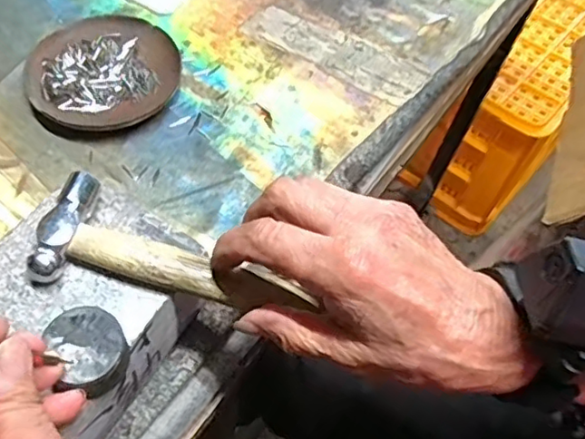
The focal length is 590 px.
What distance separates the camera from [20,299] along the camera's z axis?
28.7 centimetres

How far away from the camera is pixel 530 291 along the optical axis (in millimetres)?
226

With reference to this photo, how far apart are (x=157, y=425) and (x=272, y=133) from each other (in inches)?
8.81

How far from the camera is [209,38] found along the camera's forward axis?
488 millimetres

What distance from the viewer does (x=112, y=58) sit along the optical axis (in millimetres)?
461

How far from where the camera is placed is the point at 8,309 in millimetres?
283

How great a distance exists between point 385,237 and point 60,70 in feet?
1.036

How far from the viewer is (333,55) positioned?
19.45 inches

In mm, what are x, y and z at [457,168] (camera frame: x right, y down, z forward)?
(269, -84, 1019)

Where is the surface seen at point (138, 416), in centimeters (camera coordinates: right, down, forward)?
(-8.4, 10.8, 31.5)

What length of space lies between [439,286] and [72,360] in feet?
0.523

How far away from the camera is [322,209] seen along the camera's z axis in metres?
0.256

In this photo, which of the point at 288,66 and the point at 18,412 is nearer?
the point at 18,412

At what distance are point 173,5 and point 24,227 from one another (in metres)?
0.270

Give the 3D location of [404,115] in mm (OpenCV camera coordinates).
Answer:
(80, -75, 443)

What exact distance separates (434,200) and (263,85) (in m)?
0.674

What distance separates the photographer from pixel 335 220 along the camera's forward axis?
0.826ft

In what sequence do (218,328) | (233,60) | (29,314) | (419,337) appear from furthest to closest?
(233,60)
(218,328)
(29,314)
(419,337)

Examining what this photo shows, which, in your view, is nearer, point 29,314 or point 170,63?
point 29,314

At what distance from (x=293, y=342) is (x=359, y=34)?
330mm

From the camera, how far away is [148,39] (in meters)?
0.466

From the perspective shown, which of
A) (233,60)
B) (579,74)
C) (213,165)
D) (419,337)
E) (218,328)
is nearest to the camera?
(419,337)

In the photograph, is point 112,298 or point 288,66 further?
point 288,66
